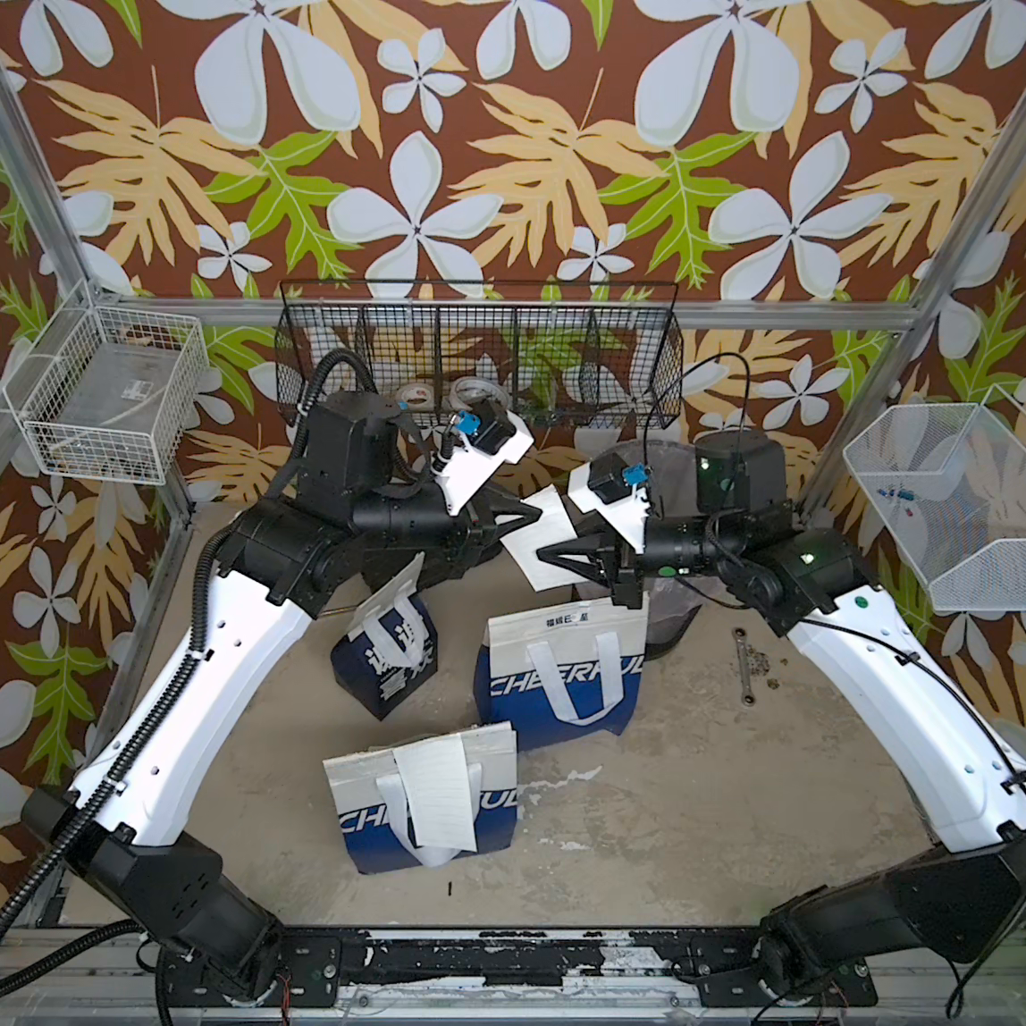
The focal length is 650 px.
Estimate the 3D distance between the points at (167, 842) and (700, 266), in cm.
93.8
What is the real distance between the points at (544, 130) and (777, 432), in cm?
64.5
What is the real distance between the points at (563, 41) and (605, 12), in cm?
4.9
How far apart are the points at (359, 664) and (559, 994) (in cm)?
45.0
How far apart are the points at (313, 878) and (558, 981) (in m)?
0.319
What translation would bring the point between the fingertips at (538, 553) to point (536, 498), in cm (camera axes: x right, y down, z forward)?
-0.8, -4.9, -5.6
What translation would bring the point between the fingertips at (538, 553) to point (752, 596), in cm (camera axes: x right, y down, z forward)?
15.3, 3.8, -13.8
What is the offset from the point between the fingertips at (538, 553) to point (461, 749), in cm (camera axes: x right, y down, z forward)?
-7.7, 20.0, 1.3
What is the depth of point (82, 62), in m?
0.735
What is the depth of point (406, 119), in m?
0.773
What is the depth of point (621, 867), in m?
0.838
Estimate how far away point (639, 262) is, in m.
0.910
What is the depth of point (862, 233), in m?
0.887
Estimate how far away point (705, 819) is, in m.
0.871
